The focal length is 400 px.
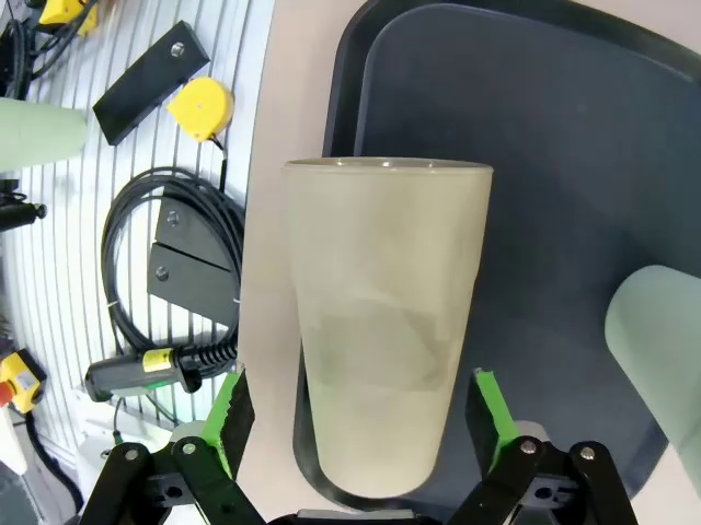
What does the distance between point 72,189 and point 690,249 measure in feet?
2.006

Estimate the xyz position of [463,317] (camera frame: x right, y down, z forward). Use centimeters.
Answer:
(4.5, 1.8, 15.8)

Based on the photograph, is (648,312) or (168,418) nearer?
(648,312)

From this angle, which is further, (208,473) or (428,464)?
(428,464)

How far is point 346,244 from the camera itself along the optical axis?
13.1 cm

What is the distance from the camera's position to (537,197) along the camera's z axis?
192 mm

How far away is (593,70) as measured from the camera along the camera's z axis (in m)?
0.169

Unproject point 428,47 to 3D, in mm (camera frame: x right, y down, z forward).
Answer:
(39, -119, 182)

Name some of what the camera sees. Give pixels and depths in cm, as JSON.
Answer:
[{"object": "mint green cup", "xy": [658, 328], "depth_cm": 14.1}]

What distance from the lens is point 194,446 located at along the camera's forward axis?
92 millimetres

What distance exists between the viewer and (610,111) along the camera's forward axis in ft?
0.566

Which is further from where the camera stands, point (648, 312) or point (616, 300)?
point (616, 300)

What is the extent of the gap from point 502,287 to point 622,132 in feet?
0.372

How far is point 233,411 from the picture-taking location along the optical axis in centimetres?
11.5

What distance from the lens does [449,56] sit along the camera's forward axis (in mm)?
182

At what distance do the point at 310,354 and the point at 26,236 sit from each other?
54.7cm

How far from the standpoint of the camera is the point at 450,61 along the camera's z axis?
0.599 ft
